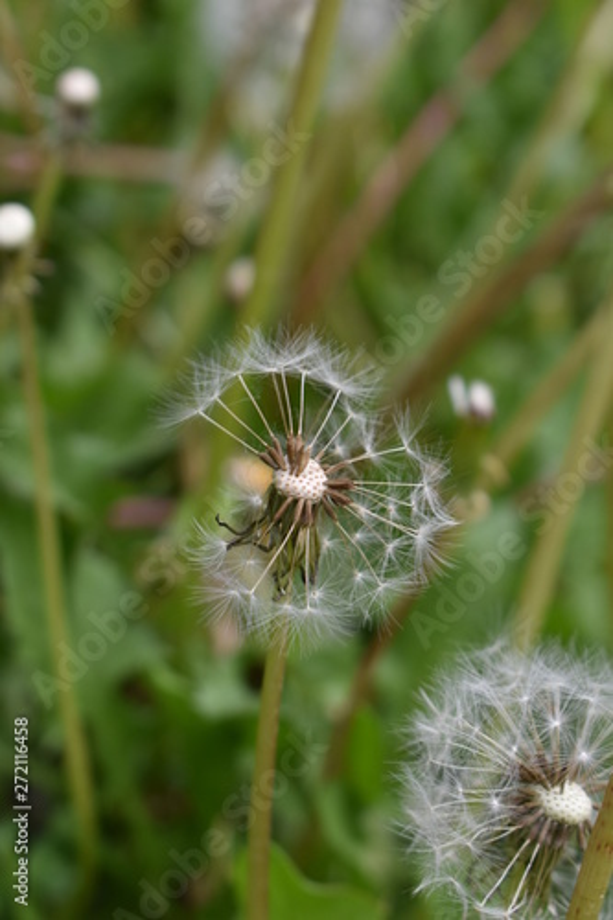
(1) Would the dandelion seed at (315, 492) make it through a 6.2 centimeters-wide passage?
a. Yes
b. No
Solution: a. Yes
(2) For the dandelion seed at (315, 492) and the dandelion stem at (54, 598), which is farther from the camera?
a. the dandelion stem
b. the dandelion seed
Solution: a. the dandelion stem
